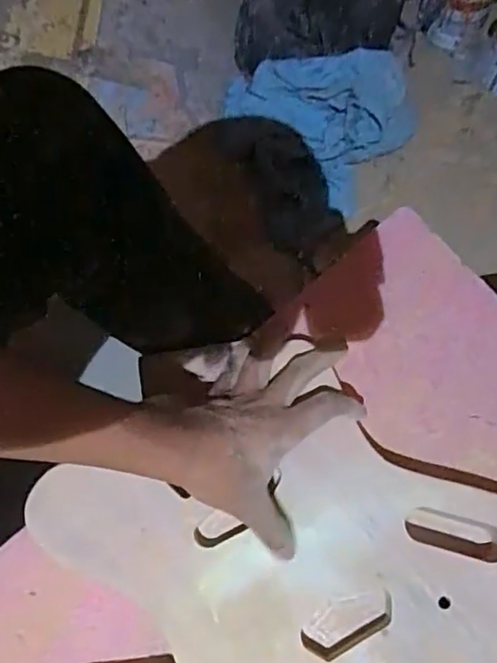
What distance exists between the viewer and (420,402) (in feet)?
1.68

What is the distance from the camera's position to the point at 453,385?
0.52 m

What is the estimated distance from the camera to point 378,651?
0.42 metres

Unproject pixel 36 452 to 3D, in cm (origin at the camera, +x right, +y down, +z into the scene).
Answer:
(-11.9, 6.9, 33.8)

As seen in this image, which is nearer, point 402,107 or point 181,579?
point 181,579

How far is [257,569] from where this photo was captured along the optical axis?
43.4cm

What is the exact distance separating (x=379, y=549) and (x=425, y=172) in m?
0.80

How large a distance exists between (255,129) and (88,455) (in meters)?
0.82

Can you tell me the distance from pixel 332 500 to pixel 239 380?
0.379 ft

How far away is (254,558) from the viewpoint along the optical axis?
1.432 ft

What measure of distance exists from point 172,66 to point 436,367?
0.82 m

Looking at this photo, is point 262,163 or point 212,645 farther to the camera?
point 262,163

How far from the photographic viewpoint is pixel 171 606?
0.43m

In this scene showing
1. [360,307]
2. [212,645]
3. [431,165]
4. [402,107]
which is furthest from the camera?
[431,165]

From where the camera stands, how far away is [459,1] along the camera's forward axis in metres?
1.05

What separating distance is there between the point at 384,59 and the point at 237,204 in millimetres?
312

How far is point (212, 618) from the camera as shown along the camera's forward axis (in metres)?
0.43

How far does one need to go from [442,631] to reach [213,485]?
20.6 centimetres

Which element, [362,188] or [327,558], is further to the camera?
[362,188]

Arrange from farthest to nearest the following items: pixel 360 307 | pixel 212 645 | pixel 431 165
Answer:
pixel 431 165 → pixel 360 307 → pixel 212 645

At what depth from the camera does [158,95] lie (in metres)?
1.11

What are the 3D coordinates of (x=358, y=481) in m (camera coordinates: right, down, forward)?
(0.084, 0.116, 0.453)

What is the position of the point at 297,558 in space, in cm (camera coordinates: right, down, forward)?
(3.7, 17.0, 43.7)
